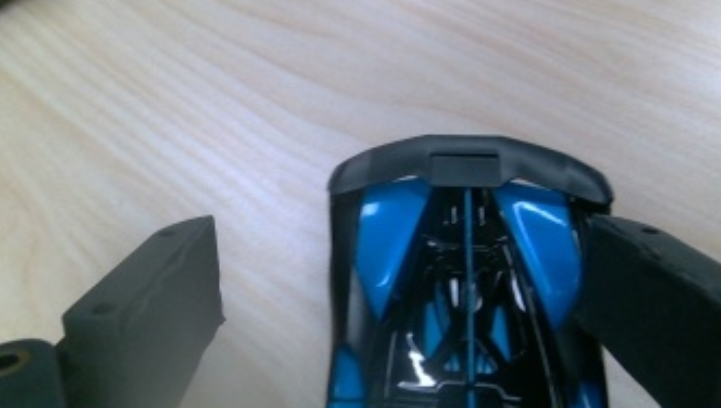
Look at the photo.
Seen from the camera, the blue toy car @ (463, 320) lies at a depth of nine centimetres.
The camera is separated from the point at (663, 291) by seven centimetres.
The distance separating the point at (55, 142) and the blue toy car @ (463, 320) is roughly sixteen centimetres.
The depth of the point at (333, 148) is sixteen centimetres.
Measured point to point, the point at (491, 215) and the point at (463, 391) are four centimetres apart.
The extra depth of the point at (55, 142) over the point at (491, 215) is seven centimetres.
